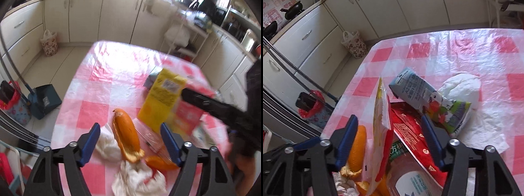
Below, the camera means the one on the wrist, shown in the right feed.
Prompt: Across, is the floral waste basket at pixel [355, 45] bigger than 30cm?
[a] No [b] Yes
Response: a

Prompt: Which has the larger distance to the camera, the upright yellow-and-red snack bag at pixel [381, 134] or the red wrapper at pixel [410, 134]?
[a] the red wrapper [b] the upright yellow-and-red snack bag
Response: a

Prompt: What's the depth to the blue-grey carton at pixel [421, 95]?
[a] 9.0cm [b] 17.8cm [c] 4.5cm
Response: b

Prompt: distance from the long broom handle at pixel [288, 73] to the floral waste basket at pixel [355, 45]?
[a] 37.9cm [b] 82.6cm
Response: b

